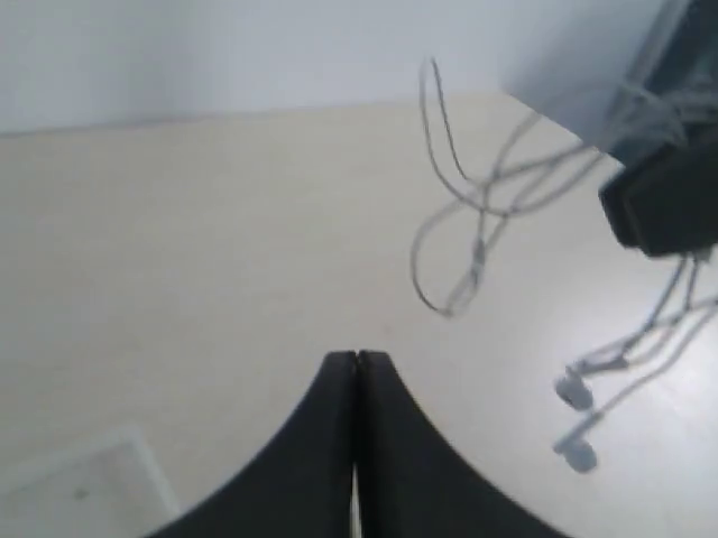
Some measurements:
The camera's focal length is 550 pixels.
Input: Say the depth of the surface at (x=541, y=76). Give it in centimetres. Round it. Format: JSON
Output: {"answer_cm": 107}
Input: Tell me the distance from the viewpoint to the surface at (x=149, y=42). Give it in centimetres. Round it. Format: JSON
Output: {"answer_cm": 57}
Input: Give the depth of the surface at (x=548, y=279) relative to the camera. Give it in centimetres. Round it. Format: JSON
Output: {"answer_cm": 59}
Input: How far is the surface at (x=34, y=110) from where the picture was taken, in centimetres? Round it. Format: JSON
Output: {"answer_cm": 55}
